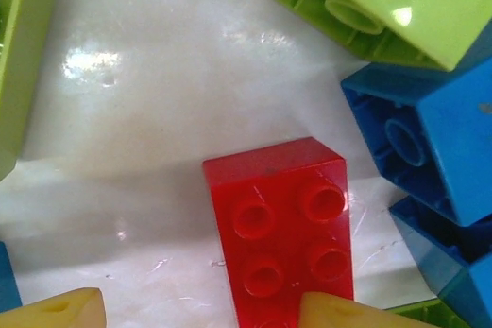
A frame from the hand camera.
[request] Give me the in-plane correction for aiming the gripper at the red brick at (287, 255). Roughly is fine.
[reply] 2 centimeters right, then 2 centimeters up.
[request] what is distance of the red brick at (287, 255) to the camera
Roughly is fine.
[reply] Roughly 9 centimeters.
